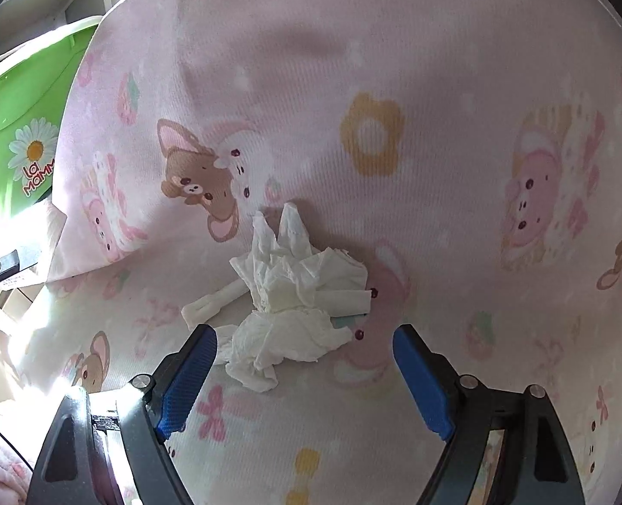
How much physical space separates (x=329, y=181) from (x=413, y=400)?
0.12m

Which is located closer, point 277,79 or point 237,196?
point 277,79

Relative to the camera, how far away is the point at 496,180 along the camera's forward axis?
0.281 ft

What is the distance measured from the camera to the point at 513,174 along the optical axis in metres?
0.08

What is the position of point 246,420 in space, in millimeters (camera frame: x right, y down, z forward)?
(-32, 85, 111)

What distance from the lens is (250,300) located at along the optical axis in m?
0.16

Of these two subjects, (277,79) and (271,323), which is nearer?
(277,79)

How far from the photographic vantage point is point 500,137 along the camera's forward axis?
73mm

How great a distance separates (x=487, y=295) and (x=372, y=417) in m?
0.09

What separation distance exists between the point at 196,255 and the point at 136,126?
3.84 inches

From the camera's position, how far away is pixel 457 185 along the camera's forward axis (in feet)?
0.31

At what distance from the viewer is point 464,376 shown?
0.07 metres

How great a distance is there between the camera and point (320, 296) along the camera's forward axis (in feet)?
0.44

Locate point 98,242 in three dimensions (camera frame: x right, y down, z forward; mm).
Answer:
(-160, -8, 152)

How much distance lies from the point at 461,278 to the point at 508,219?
0.04m

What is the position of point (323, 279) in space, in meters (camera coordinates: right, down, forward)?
(0.006, 0.014, 0.132)

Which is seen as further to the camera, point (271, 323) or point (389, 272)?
point (389, 272)

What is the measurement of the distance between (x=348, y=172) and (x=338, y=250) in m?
0.04

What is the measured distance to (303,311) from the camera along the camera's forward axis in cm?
12.8

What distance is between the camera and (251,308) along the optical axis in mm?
154

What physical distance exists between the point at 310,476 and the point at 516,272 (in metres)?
0.15
